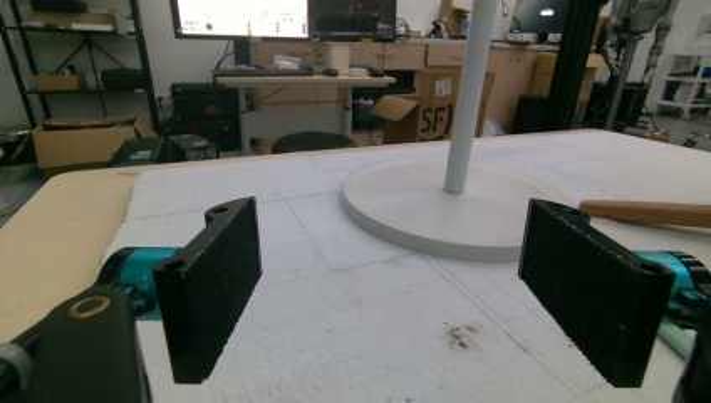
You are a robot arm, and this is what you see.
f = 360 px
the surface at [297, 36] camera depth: 1.74 m
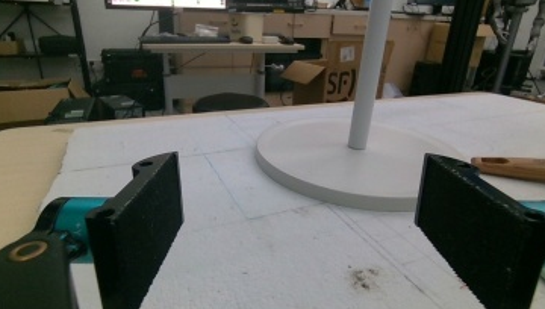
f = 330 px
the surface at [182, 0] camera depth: 1.64 m
